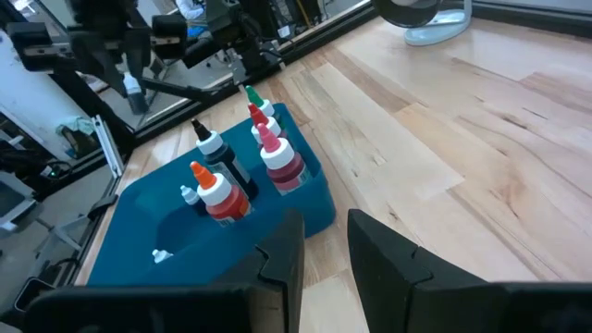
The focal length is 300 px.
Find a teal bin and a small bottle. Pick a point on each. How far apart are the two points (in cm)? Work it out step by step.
Teal bin: pixel (154, 221), depth: about 41.5 cm
Small bottle: pixel (289, 174), depth: about 25.7 cm
Offset across the image: about 20.2 cm
Depth offset = 41.5 - 25.7 = 15.8 cm
Straight-line distance = sqrt(offset across the image^2 + depth offset^2) = sqrt(20.2^2 + 15.8^2) = 25.6 cm
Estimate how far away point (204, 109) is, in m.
0.712
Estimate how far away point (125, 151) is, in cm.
70.3
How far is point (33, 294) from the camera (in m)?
0.360
